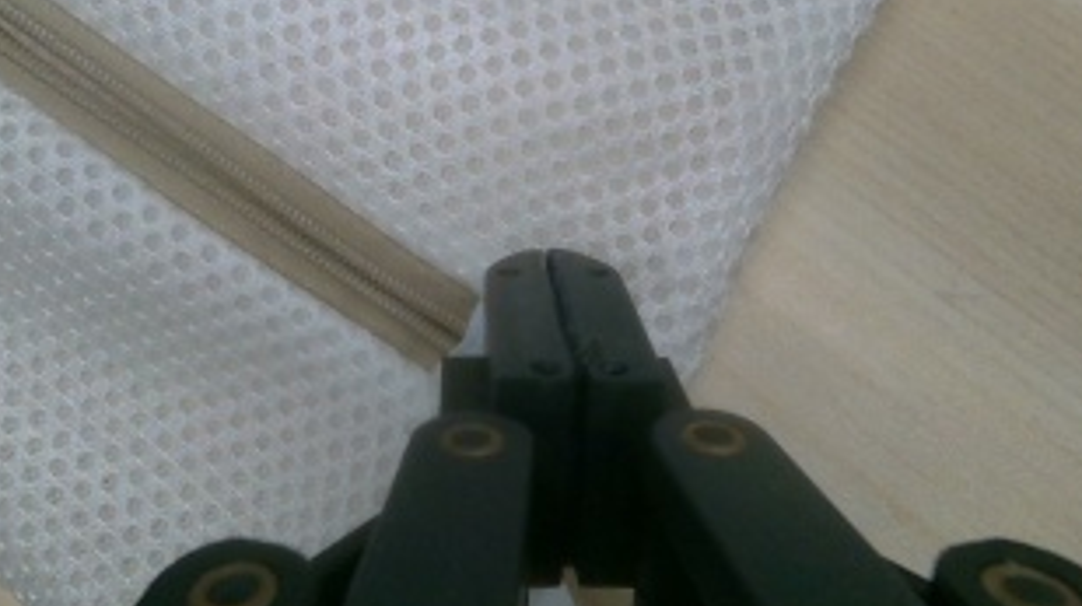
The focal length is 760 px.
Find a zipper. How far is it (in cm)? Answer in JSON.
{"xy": [246, 194], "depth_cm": 9.9}
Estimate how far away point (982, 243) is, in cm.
11.4
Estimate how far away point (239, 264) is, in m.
0.10
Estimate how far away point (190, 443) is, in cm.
9.5
